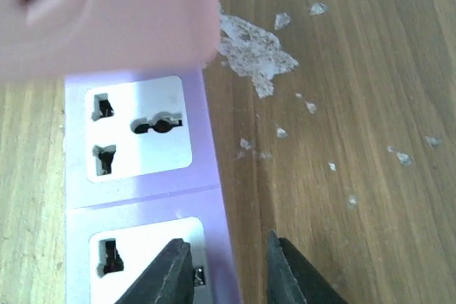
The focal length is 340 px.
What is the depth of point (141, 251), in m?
0.096
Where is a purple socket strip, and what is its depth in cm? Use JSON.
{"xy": [143, 200], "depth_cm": 10.1}
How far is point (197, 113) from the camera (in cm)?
11.1
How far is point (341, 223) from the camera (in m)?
0.130
